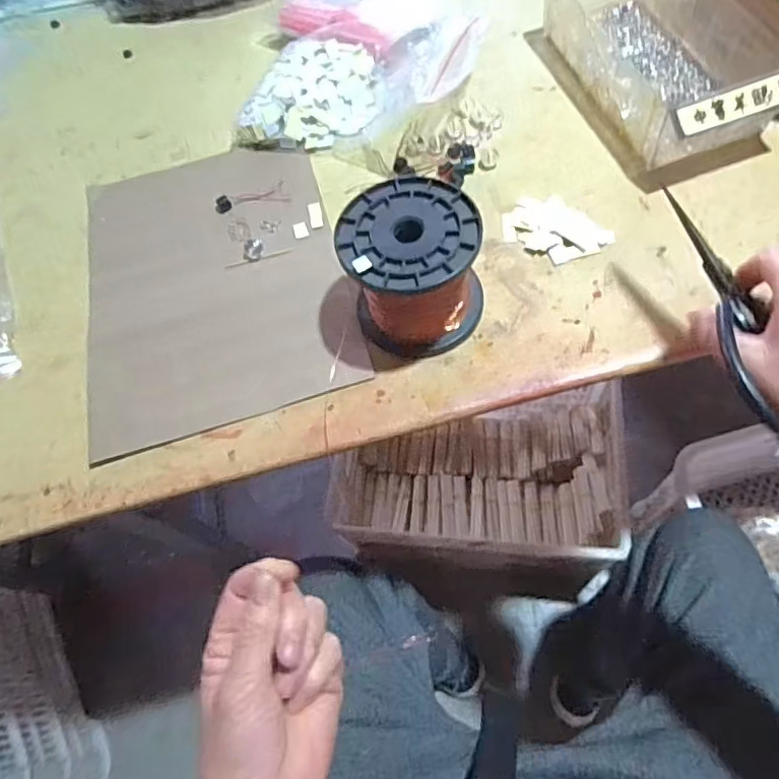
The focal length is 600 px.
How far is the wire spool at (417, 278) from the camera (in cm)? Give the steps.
Edge pixels: (412, 175), (412, 358)
Actual span ~ 13.3 cm
Span in pixels = 358 - 175 = 183 px
Distance = focal length * actual span / span in pixels = 600 * 13.3 / 183 = 43.6 cm
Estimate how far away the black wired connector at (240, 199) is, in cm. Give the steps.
Edge pixels: (214, 205), (284, 191)
Actual span ~ 6.4 cm
Span in pixels = sqrt((284 - 214)**2 + (205 - 191)**2) = 71 px
Distance = focal length * actual span / span in pixels = 600 * 6.4 / 71 = 54.1 cm
